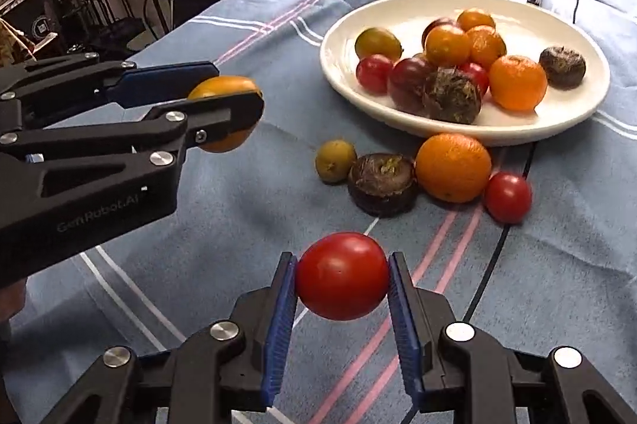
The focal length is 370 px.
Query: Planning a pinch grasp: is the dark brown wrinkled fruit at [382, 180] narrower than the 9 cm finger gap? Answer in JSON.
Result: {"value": true}
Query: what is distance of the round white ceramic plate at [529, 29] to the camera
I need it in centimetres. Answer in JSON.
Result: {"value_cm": 32.6}
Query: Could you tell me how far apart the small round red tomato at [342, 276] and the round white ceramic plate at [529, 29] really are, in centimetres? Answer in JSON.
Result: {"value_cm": 34.6}
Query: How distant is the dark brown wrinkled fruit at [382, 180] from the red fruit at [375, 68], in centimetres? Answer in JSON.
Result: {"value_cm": 10.7}
